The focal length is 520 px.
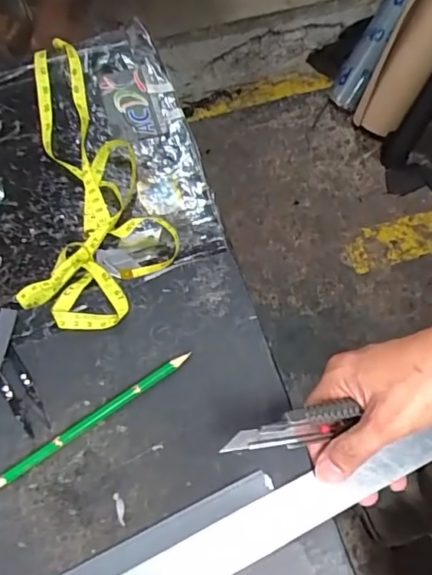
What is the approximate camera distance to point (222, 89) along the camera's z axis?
1.767 m

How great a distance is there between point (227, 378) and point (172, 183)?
19.8 cm

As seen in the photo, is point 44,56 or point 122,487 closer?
point 122,487

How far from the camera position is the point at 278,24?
5.162ft

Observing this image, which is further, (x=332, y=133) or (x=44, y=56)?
(x=332, y=133)

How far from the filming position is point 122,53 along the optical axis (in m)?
0.557

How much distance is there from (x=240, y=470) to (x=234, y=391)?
0.055 meters

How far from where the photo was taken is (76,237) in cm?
46.1

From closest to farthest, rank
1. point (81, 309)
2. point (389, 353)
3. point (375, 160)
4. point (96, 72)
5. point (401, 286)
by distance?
point (389, 353) → point (81, 309) → point (96, 72) → point (401, 286) → point (375, 160)

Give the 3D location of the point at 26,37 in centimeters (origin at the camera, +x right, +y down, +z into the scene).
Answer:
(-51.4, -67.8, 139.0)

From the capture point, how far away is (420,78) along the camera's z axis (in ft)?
4.795

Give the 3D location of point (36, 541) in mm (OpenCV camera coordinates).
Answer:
(-117, 165, 341)

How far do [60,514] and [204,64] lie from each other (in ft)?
5.140

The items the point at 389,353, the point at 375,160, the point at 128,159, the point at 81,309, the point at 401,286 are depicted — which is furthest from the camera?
the point at 375,160

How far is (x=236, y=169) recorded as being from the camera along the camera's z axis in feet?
5.283

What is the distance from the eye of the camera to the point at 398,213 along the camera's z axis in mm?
1508

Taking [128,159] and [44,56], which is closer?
[128,159]

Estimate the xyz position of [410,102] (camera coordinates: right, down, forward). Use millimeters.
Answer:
(557, -531, 1470)

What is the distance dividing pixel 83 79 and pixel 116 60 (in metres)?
0.042

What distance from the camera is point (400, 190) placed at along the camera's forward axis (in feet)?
5.056

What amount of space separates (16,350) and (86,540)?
144mm

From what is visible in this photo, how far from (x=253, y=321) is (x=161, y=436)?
0.110m

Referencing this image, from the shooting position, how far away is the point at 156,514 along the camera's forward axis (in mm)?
345
